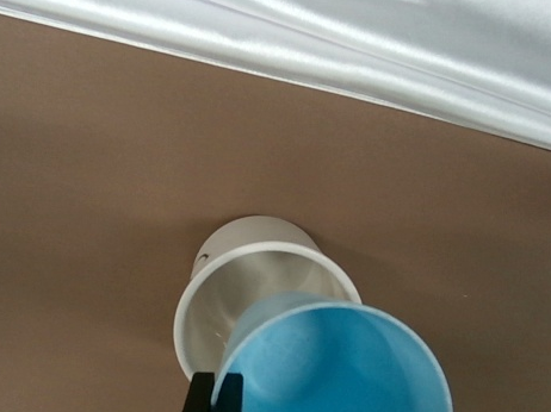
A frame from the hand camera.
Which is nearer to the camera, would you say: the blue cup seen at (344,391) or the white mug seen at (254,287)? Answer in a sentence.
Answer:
Of the blue cup seen at (344,391) and the white mug seen at (254,287), nearest the camera position is the blue cup.
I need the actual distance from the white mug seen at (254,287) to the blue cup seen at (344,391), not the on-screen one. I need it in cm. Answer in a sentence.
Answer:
The actual distance between the white mug seen at (254,287) and the blue cup seen at (344,391) is close to 10.7 centimeters.
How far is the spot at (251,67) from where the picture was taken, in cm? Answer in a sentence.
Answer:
Looking through the camera, the spot at (251,67) is about 27.6 centimeters away.
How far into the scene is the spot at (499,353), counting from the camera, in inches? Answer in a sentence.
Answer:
The spot at (499,353) has a depth from the camera of 13.1 inches.
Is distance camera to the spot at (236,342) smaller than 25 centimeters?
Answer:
Yes
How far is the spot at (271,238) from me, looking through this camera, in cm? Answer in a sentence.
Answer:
From the viewpoint of this photo, the spot at (271,238) is 22.3 centimeters away.
